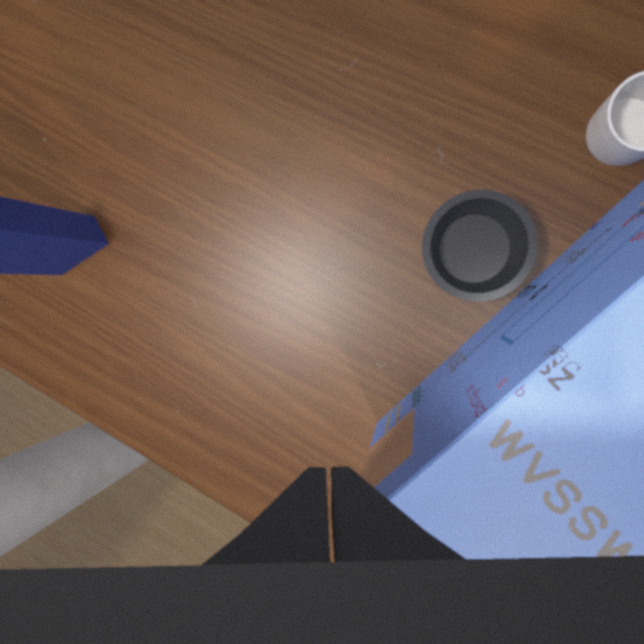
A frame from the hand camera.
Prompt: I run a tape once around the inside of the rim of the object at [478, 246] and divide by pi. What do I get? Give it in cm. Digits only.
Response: 4.3

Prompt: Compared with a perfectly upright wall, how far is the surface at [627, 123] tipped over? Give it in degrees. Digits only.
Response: 90

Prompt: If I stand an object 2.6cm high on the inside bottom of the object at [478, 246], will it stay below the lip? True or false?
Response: false

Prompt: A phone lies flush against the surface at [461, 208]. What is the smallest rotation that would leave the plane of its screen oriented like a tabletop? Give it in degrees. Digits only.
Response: 73

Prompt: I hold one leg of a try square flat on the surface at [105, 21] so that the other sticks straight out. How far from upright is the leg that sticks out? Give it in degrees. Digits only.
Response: 0

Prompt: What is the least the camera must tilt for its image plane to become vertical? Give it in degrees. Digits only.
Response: 78

